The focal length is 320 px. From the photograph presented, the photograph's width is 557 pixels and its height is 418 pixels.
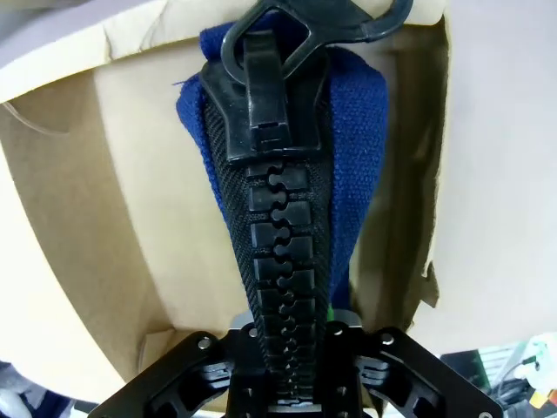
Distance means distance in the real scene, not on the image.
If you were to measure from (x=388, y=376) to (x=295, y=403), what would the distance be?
0.032m

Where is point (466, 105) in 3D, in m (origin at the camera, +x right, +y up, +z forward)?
(0.111, 0.065, 0.156)

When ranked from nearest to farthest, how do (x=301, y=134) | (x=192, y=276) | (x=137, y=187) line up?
1. (x=301, y=134)
2. (x=137, y=187)
3. (x=192, y=276)

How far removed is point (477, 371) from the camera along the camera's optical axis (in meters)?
0.410

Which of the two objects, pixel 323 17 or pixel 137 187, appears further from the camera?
pixel 137 187

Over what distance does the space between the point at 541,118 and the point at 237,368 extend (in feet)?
0.740

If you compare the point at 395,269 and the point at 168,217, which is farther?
the point at 168,217

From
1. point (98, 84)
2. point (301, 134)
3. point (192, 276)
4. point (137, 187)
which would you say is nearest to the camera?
point (301, 134)

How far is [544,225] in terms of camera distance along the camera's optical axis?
0.608 feet

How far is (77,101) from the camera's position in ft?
0.501

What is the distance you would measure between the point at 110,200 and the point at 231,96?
159 millimetres

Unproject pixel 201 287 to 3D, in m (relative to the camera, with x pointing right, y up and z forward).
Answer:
(-0.061, -0.057, 0.241)

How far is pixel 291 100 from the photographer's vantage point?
0.068 metres

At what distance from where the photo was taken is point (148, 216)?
21.2 cm

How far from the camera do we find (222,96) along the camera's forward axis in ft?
0.229

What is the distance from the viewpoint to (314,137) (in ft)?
0.214

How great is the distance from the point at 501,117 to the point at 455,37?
0.058m

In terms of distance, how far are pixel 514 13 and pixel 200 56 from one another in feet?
0.627

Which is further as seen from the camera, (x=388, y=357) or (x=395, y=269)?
(x=395, y=269)

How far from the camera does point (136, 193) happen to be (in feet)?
0.667

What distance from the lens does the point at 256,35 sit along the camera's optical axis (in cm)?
6.9

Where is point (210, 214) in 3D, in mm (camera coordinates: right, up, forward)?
(-45, 1, 207)

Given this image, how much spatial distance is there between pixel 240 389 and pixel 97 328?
13.8 centimetres
